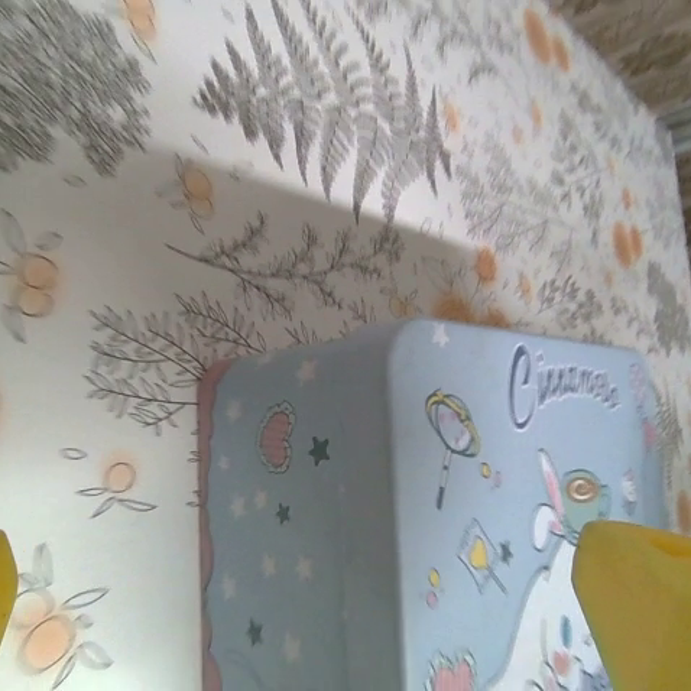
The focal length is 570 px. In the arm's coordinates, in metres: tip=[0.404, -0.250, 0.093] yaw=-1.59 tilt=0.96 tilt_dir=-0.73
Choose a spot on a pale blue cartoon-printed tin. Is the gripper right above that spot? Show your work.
Pale blue cartoon-printed tin: pixel (404, 477)
Going straight down, the gripper lands at: (99, 522)
Gap right in the image: about 0.030 m
Gap up in the image: about 0.012 m
Image right, in the arm's axes = (cos(yaw), sin(yaw)) = (cos(-1.59), sin(-1.59)) = (-0.019, -1.000)
Image up, in the arm's axes = (-sin(yaw), cos(yaw)) = (1.000, -0.019)
Move = gap right * image right + gap up * image up = 0.030 * (-0.019, -1.000) + 0.012 * (1.000, -0.019) = (0.011, -0.030) m
New position = tip + move = (0.404, -0.250) + (0.011, -0.030) = (0.415, -0.280) m
Distance to move = sqrt(0.011^2 + (-0.030)^2) = 0.032 m
Lined up (within 0.02 m)? 0.032 >= 0.02, so no
